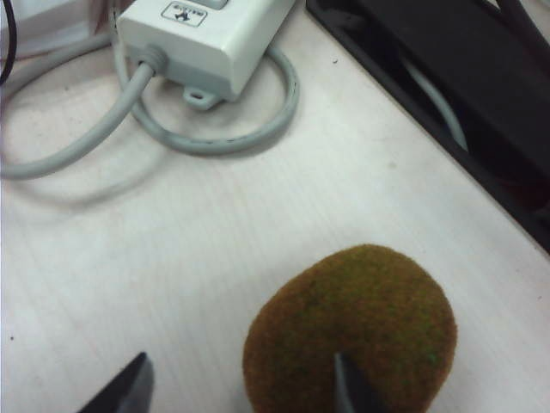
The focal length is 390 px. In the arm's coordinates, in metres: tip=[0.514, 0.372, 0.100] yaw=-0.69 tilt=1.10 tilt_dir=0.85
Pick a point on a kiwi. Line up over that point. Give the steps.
Kiwi: at (352, 340)
Where the gripper would land: (244, 365)
Gap right in the picture ≈ 0.028 m
Gap up in the picture ≈ 0.006 m
Picture right, in the arm's axes = (cos(yaw), sin(yaw)) = (cos(-0.69), sin(-0.69)) = (0.771, -0.637)
Picture up, in the arm's axes = (-sin(yaw), cos(yaw)) = (0.637, 0.771)
Move = gap right × picture right + gap up × picture up = 0.028 × (0.771, -0.637) + 0.006 × (0.637, 0.771) = (0.025, -0.013) m
New position = tip + move = (0.514, 0.372) + (0.025, -0.013) = (0.539, 0.359) m
Length of the move = √(0.025² + (-0.013)²) = 0.028 m
Lined up before moving (within 0.02 m)? 0.028 ≥ 0.02, so no
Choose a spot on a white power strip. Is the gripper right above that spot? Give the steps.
White power strip: at (206, 34)
Where the gripper would land: (244, 365)
Gap right in the picture ≈ -0.026 m
Gap up in the picture ≈ 0.135 m
Picture right, in the arm's axes = (cos(yaw), sin(yaw)) = (cos(-0.69), sin(-0.69)) = (0.771, -0.637)
Picture up, in the arm's axes = (-sin(yaw), cos(yaw)) = (0.637, 0.771)
Move = gap right × picture right + gap up × picture up = -0.026 × (0.771, -0.637) + 0.135 × (0.637, 0.771) = (0.066, 0.121) m
New position = tip + move = (0.514, 0.372) + (0.066, 0.121) = (0.580, 0.493) m
Length of the move = √(0.066² + 0.121²) = 0.138 m
Lined up (within 0.02 m)? 0.138 ≥ 0.02, so no
